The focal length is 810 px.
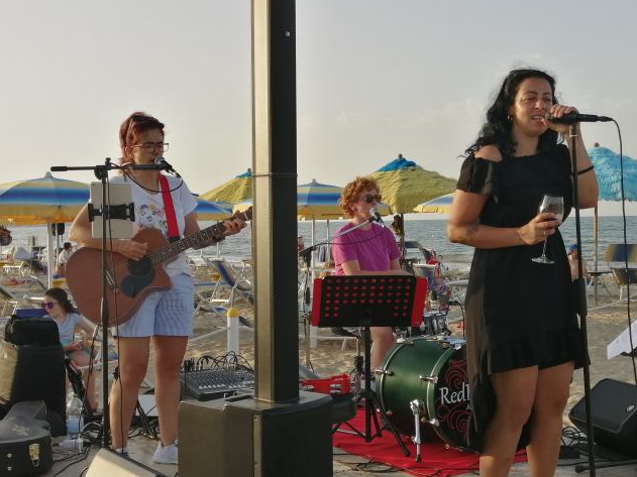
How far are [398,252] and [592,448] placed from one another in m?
3.16

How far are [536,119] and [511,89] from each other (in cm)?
17

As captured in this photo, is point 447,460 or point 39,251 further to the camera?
point 39,251

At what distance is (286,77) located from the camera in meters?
2.24

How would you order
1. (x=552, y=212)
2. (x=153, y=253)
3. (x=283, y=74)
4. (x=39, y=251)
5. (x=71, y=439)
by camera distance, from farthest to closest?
1. (x=39, y=251)
2. (x=71, y=439)
3. (x=153, y=253)
4. (x=552, y=212)
5. (x=283, y=74)

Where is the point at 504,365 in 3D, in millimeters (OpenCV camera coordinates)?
(696, 477, 3016)

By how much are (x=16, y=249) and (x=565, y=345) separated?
1128 inches

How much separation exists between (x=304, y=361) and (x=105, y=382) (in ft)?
19.3

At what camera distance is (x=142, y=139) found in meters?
3.96

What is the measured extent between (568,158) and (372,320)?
1887mm

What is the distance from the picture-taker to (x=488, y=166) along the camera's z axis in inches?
121

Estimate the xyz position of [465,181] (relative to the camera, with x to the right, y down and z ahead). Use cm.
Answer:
(57, -22, 311)

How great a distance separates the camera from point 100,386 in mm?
6426

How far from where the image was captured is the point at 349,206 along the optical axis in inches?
223

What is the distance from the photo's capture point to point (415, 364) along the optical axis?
4.67 m

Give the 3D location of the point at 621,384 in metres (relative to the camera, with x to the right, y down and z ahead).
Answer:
(1.67, 0.80, 4.41)

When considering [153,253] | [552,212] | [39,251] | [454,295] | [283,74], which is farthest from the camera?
[39,251]

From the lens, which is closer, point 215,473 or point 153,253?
point 215,473

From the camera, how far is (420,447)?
4571 millimetres

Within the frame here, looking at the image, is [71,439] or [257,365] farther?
[71,439]

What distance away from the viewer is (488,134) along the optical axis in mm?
3173

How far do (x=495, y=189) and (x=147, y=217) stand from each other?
1.87m

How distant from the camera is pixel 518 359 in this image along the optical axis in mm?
3010
